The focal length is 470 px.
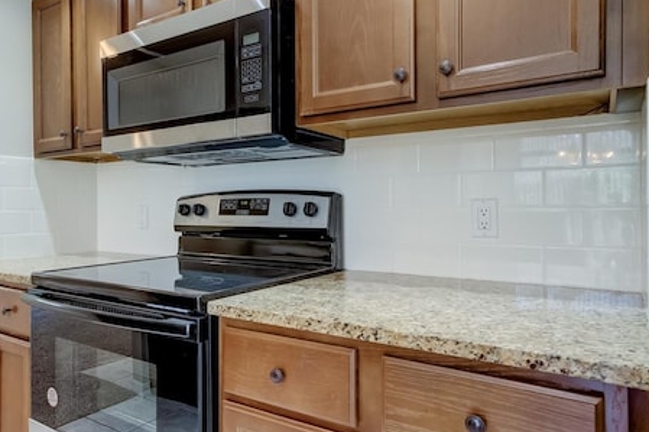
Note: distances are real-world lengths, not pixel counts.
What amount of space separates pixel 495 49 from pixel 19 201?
7.06 feet

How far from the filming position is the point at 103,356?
1.41 m

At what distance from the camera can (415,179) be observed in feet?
5.09

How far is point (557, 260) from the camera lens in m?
1.34

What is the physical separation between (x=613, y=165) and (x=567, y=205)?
0.15m

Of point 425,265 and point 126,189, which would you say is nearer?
point 425,265

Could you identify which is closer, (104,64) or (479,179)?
(479,179)

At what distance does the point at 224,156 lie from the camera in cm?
176

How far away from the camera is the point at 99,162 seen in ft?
7.93

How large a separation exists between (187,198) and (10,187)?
2.87 feet

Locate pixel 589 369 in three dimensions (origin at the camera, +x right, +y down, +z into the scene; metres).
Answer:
(0.40, 0.23, 0.72)

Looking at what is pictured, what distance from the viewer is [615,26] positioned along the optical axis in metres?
0.97

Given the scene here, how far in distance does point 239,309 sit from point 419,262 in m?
0.69

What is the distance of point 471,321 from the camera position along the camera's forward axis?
0.95m

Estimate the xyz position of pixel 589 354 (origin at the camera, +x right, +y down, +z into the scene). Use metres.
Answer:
(0.41, 0.22, 0.75)

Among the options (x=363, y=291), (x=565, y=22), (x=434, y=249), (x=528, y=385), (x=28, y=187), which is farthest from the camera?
(x=28, y=187)

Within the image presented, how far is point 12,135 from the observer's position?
7.02 ft

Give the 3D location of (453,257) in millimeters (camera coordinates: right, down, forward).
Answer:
(407, 132, 1494)

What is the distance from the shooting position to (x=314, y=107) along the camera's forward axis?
1377 millimetres

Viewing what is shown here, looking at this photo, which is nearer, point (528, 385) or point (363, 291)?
point (528, 385)

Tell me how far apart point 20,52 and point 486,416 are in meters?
2.45

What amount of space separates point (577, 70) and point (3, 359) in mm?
2075

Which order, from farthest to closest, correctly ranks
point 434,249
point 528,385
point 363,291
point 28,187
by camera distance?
point 28,187 > point 434,249 > point 363,291 > point 528,385
